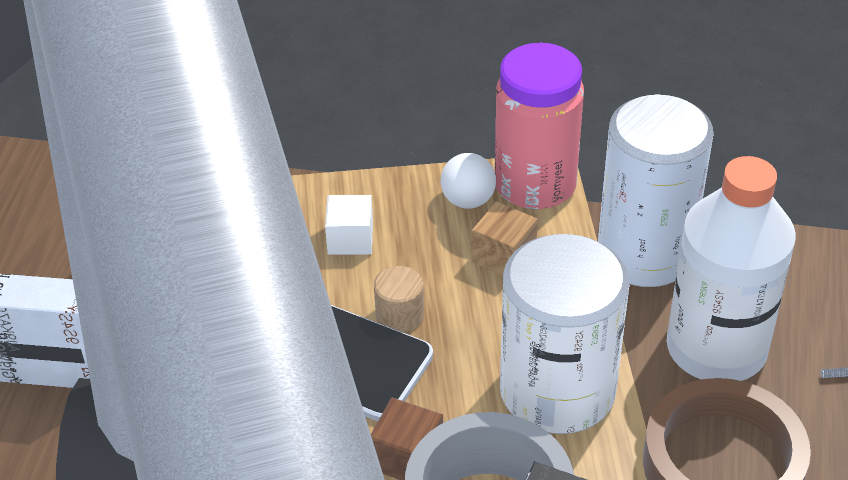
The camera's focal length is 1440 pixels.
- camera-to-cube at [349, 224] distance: 0.99 metres
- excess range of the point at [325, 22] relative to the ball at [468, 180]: 1.61 metres
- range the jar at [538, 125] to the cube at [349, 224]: 0.15 metres
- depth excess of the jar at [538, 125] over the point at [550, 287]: 0.14 metres
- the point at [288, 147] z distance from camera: 2.38 metres
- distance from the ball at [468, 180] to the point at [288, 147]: 1.40 metres
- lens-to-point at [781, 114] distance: 2.42 metres
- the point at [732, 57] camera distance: 2.53 metres
